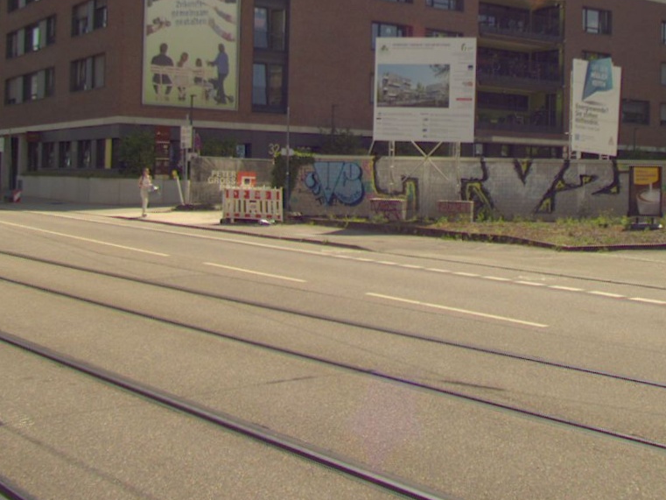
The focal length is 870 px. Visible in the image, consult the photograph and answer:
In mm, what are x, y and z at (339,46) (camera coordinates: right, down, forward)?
(346, -10841, 47110)

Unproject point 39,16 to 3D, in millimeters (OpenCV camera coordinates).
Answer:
(-17096, -13258, 50505)

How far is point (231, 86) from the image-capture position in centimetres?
4418

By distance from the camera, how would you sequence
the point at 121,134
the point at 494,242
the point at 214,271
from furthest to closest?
the point at 121,134
the point at 494,242
the point at 214,271

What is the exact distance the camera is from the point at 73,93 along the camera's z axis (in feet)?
153

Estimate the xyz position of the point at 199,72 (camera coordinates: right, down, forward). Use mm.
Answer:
(-6708, -8619, 43240)

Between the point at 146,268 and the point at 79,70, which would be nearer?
the point at 146,268

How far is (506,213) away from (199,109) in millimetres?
21801

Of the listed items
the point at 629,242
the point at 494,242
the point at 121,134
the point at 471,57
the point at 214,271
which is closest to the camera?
the point at 214,271

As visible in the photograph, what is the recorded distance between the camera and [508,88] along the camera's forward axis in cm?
5428

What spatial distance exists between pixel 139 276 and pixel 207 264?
207 centimetres

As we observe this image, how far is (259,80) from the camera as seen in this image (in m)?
48.3

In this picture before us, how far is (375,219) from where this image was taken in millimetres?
24928

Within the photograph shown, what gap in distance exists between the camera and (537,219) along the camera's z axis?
25.8 metres

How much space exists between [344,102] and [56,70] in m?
16.0

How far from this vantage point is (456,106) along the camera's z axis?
25.2 meters

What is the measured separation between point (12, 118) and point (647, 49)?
141 ft

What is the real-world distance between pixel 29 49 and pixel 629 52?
130 feet

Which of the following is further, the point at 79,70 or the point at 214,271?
the point at 79,70

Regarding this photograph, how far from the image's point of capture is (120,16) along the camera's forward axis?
134ft

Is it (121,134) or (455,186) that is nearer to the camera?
(455,186)

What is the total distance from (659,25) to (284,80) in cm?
3073

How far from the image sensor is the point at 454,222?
979 inches
